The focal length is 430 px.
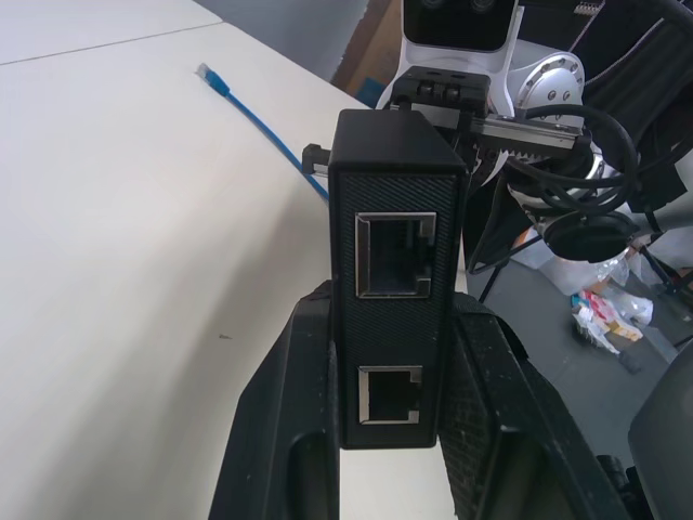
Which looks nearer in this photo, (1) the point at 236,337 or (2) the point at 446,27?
(2) the point at 446,27

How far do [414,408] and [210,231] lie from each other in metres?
0.22

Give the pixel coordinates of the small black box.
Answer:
[396,267]

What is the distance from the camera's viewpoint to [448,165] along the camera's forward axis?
68mm

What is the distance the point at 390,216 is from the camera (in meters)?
0.07

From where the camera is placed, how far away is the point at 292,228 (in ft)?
1.04

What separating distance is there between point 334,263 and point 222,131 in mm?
336

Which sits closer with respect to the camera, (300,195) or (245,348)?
(245,348)

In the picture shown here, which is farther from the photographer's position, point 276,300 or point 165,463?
point 276,300

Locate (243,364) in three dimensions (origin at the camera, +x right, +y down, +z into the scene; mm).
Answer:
(-51, 51, 211)

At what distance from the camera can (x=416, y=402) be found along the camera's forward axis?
0.08 meters

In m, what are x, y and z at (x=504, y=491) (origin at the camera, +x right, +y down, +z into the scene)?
(0.023, 0.033, 0.061)

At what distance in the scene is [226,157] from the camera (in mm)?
344

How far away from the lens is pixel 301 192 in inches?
14.28

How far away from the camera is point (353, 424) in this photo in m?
0.08

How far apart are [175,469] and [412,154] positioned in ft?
0.50

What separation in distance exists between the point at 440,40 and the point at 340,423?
0.515ft

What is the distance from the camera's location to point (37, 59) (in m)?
0.31
